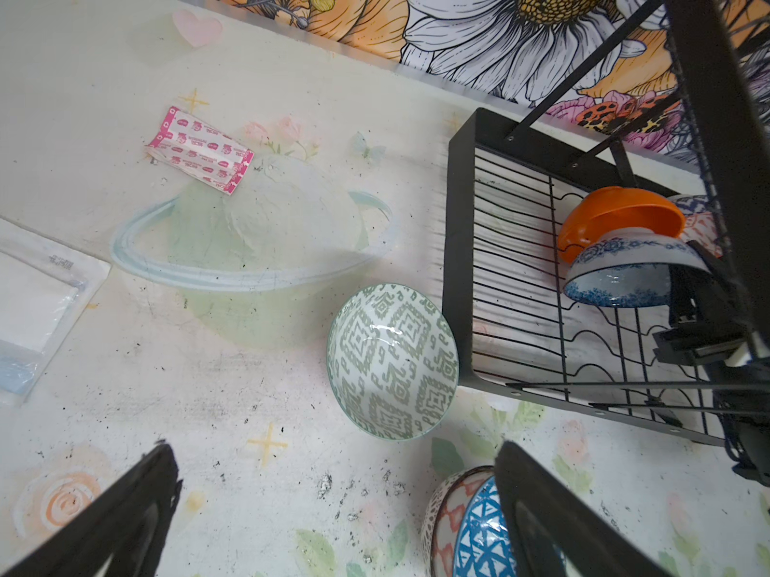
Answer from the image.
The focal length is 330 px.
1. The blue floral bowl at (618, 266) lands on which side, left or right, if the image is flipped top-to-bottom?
right
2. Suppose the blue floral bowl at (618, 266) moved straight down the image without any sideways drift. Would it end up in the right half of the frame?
yes
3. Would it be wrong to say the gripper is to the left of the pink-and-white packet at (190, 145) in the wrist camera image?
yes
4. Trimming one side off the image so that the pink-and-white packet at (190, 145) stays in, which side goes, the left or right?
right
